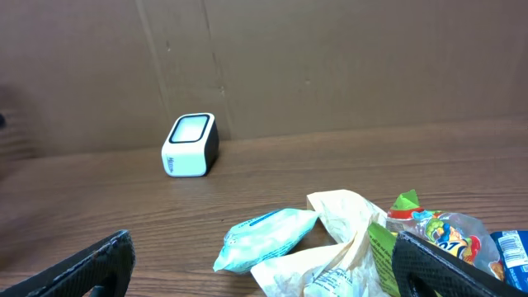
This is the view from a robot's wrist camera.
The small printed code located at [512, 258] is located 0.27 metres from the end effector's fingertips.
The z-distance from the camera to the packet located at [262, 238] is 0.29 metres.
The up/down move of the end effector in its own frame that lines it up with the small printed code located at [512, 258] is 0.12 metres down.
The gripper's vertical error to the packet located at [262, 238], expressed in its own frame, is 0.14 metres down.
